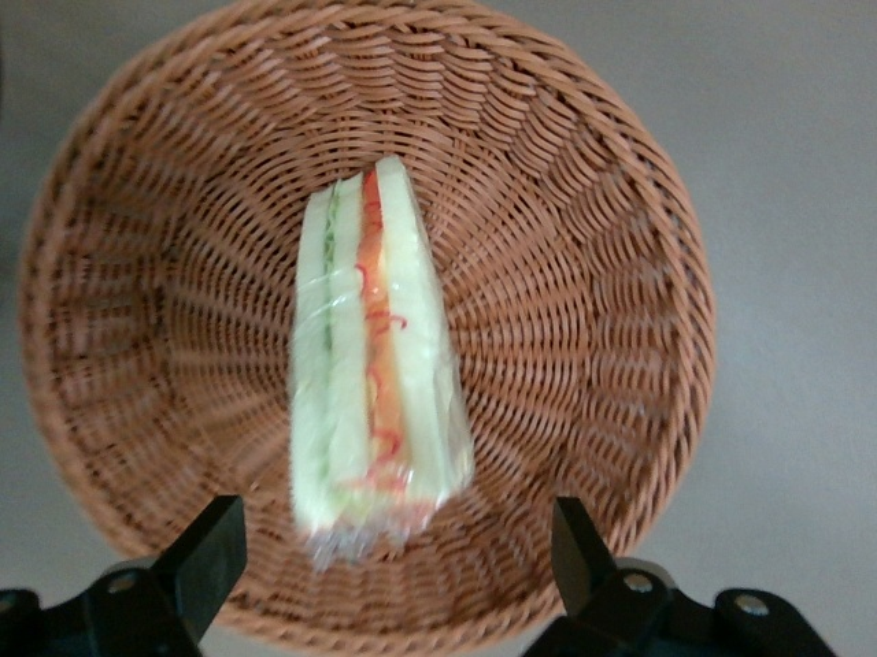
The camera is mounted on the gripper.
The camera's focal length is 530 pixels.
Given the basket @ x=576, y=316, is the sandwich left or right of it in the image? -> left
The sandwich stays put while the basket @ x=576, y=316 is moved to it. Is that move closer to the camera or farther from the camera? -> closer
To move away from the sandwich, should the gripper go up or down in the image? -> down
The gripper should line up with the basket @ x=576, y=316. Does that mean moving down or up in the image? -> up
